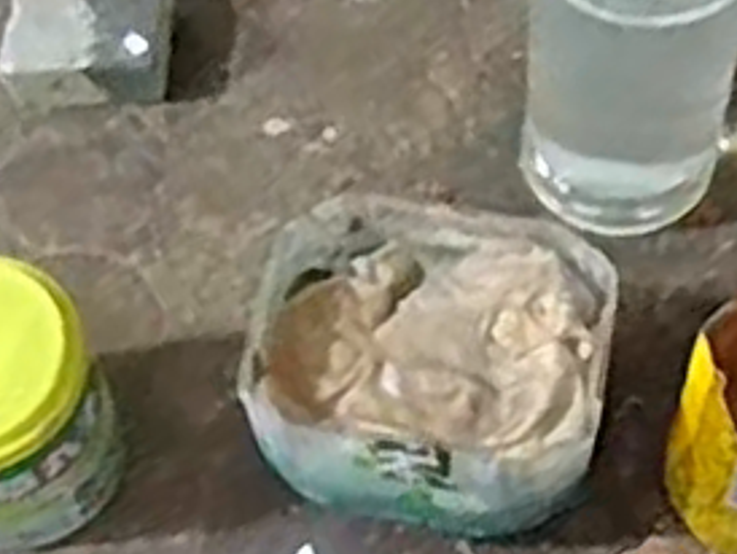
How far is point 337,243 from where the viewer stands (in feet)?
1.505

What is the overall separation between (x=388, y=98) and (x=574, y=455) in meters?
0.180

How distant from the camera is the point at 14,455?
423 mm

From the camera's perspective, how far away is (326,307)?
0.456 meters

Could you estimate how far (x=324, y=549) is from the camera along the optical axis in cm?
47.2

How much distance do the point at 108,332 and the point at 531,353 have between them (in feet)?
0.495

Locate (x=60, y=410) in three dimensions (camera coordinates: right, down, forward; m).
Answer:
(-0.085, 0.037, 0.428)

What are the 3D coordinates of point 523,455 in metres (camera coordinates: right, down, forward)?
(0.042, 0.049, 0.419)

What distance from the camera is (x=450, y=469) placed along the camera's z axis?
1.378ft

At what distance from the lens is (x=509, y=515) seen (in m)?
0.433

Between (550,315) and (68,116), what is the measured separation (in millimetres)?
208

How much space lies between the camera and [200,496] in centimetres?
48.2

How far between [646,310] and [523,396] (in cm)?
8.7

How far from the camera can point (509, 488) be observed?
0.421 meters

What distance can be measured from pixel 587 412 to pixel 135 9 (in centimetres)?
22.8

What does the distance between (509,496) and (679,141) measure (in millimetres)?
141

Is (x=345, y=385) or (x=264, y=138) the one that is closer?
(x=345, y=385)

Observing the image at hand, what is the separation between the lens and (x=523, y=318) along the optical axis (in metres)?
0.441

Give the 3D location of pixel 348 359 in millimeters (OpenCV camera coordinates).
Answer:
(-6, 24, 450)
